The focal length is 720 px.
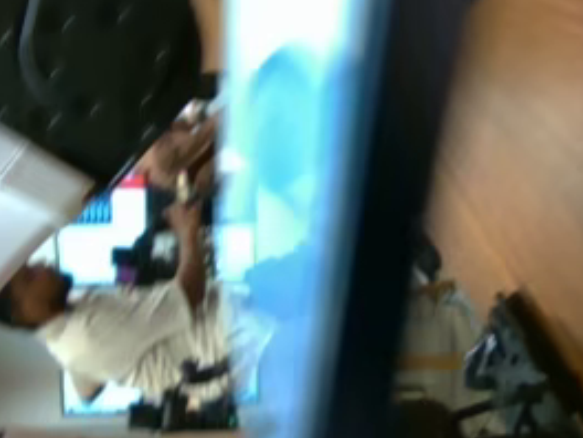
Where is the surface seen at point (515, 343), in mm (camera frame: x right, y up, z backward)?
(160, -89, -494)

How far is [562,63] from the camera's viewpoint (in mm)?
496

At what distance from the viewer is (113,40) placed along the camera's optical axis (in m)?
0.227

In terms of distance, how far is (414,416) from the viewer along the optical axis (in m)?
0.419

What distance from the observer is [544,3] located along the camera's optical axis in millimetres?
517

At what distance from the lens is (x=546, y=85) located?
1.685 ft

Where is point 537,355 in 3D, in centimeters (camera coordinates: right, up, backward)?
(17.2, -9.4, -47.9)

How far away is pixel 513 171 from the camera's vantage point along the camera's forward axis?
0.554 m

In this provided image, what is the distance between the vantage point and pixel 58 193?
0.829ft

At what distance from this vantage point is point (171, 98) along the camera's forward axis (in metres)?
0.237

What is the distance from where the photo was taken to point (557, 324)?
1.605 feet

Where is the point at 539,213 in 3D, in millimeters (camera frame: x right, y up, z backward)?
(183, 4, -514)
